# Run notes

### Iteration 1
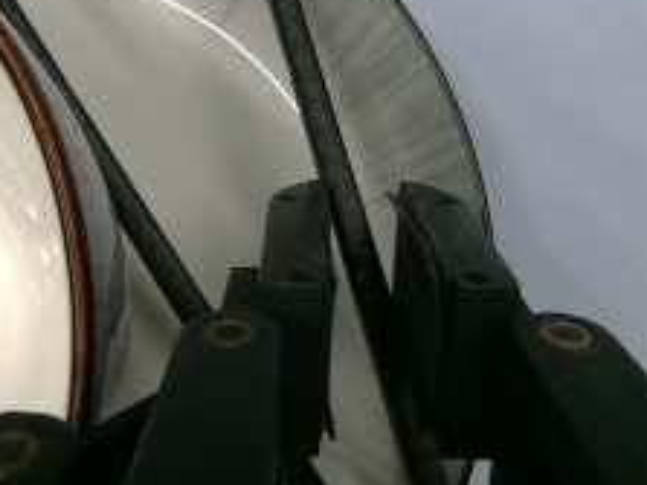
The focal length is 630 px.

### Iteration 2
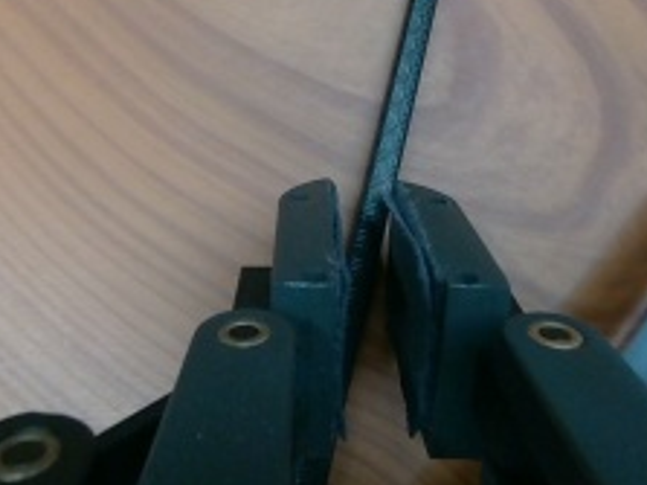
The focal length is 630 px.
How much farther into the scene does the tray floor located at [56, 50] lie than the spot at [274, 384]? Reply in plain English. The gap is 5cm.
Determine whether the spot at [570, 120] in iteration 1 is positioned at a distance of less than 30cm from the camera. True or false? true
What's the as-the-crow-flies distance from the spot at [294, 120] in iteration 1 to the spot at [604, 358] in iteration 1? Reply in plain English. 8cm or so.
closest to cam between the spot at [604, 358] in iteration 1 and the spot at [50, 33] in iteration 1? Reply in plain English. The spot at [604, 358] in iteration 1, I think.
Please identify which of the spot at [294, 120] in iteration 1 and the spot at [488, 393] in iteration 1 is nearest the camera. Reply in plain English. Should be the spot at [488, 393] in iteration 1.
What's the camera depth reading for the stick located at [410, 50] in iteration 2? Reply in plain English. It's 12cm away.
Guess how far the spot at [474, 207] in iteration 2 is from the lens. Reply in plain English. Roughly 12cm.
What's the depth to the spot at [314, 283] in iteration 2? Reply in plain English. Close to 7cm.
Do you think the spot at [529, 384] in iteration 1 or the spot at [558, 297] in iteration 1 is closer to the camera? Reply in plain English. The spot at [529, 384] in iteration 1 is closer to the camera.
